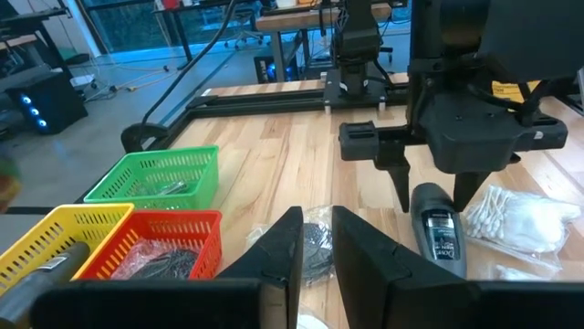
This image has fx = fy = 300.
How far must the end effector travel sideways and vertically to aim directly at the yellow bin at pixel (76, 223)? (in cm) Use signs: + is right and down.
(-28.4, +13.5)

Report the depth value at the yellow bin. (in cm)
36.6

